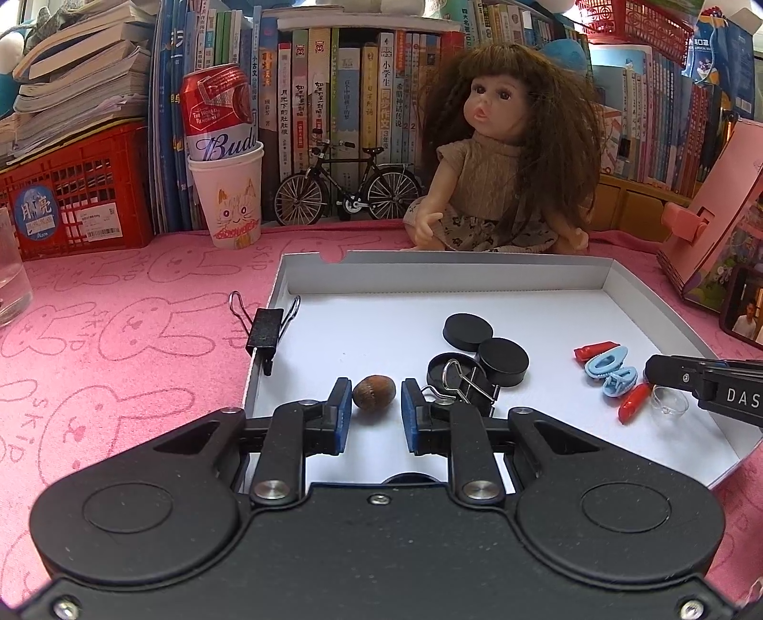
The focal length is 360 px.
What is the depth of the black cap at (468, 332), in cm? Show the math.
Actual span ≈ 2.9 cm
Edge pixels: (445, 321), (484, 340)
Span in the image = √((484 - 445)² + (340 - 321)²) = 43 px
Depth = focal length × actual span / span in the image = 360 × 2.9 / 43 = 24.3 cm
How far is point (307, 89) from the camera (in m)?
0.35
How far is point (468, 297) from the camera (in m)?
0.28
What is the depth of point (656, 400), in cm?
18.0
